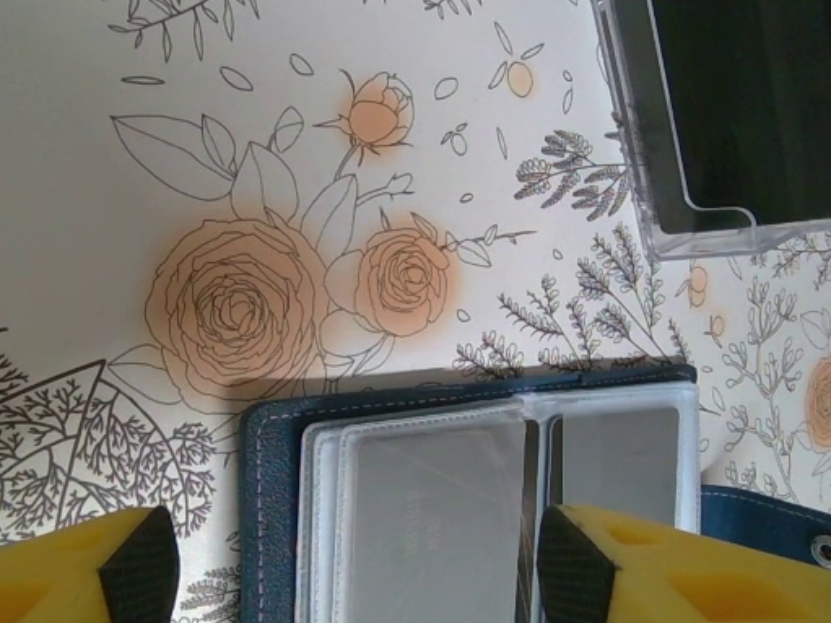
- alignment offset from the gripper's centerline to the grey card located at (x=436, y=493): right 1.8 cm; down 3.0 cm
